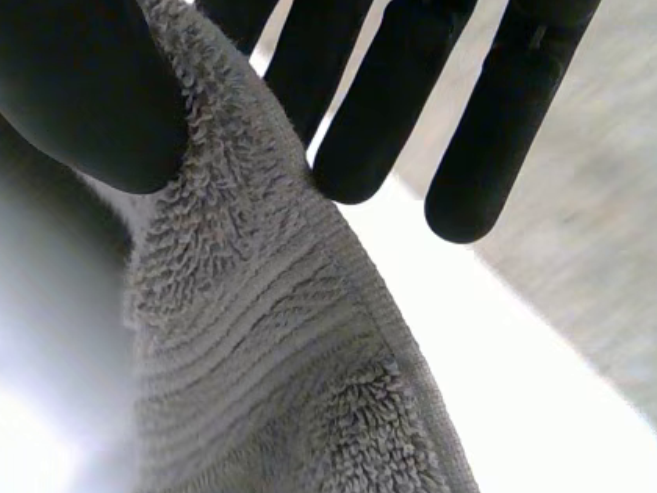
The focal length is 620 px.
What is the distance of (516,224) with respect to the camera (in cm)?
67.4

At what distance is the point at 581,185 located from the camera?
0.63m

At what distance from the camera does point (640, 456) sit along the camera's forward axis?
0.61 metres

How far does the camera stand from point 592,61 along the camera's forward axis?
0.59 meters

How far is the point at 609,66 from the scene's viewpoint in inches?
23.12

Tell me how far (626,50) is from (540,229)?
0.19m

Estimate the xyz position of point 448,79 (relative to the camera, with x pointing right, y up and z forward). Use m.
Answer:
(0.125, 0.177, 0.659)

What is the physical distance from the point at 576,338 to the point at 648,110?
0.24 metres

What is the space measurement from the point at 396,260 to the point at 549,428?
7.83 inches

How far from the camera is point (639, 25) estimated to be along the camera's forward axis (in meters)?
0.57

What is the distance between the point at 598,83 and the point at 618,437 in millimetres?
333

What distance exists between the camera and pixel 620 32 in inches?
22.61

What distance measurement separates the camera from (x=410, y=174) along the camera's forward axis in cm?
71.1

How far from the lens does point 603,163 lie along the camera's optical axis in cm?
61.6

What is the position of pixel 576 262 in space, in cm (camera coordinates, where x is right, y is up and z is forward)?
(25.2, -1.5, 65.8)

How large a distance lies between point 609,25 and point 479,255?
262 millimetres

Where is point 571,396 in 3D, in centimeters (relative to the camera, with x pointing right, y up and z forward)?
(22.9, -14.2, 61.3)

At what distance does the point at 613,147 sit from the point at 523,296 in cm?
18.1
